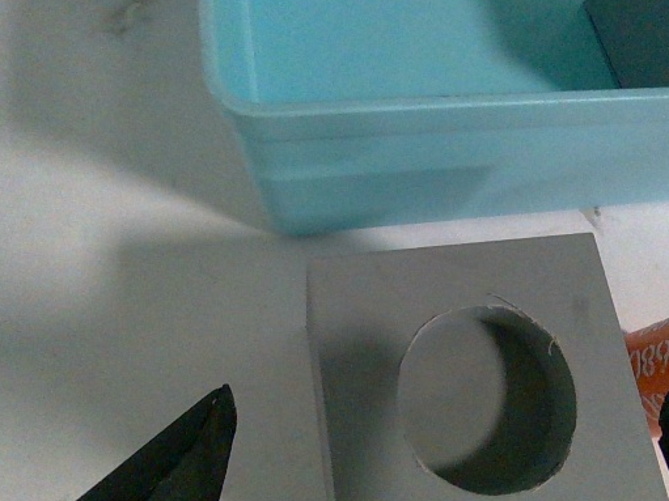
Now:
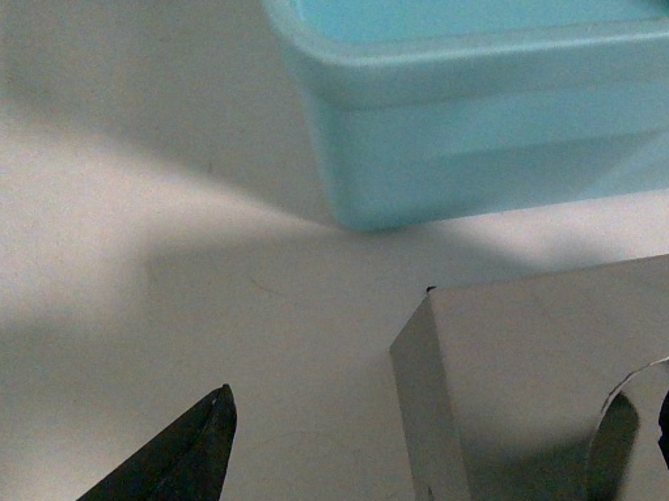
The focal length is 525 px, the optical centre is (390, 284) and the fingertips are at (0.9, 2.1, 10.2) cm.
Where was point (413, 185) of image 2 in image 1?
[319, 197]
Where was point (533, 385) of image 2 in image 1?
[369, 320]
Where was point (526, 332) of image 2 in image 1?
[368, 287]
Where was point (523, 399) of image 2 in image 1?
[362, 327]
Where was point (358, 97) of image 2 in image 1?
[264, 135]
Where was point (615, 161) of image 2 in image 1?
[471, 188]
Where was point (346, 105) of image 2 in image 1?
[259, 139]
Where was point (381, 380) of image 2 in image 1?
[297, 347]
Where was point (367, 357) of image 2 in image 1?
[287, 330]
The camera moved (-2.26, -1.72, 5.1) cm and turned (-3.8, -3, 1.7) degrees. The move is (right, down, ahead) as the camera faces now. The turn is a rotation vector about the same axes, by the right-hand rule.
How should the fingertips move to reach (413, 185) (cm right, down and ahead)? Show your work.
In image 1: (319, 197)
Lens distortion: small
With the camera's turn undone = (319, 197) rotated by (3.8, 3, -1.7) degrees = (343, 163)
Disparity in x = 343 − 413 = -70 px
Pixels from centre = 343 − 390 = -47 px
Depth = (focal length × move right − pixels from centre × move ahead) / disparity = (525 × (-2.26) − (-47) × 5.1) / (-70) = (-1186.5 − (-239.7)) / (-70) = -946.8 / (-70) = 13.5 cm
Right of the camera = (x − centre x) × depth / focal length = (413 − 390) × 13.5 / 525 = 0.6 cm
Down from the camera = (y − centre y) × depth / focal length = (185 − 284) × 13.5 / 525 = -2.5 cm
Offset = (right, down, depth) − fingertips = (0.6, -2.5, 13.5) − (0.9, 2.1, 10.2) = (-0.3, -4.6, 3.3) cm
Between the fingers? no
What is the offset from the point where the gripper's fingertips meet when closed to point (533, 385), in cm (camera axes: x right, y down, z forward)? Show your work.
In image 1: (369, 320)
Lens distortion: small
With the camera's turn undone = (369, 320) rotated by (3.8, 3, -1.7) degrees = (397, 285)
Disparity in x = 397 − 533 = -136 px
Pixels from centre = 397 − 390 = 7 px
Depth = (focal length × move right − pixels from centre × move ahead) / disparity = (525 × (-2.26) − 7 × 5.1) / (-136) = (-1186.5 − 35.7) / (-136) = -1222.2 / (-136) = 9.0 cm
Right of the camera = (x − centre x) × depth / focal length = (533 − 390) × 9.0 / 525 = 2.5 cm
Down from the camera = (y − centre y) × depth / focal length = (385 − 284) × 9.0 / 525 = 1.7 cm
Offset = (right, down, depth) − fingertips = (2.5, 1.7, 9.0) − (0.9, 2.1, 10.2) = (1.6, -0.4, -1.2) cm
Between the fingers? yes
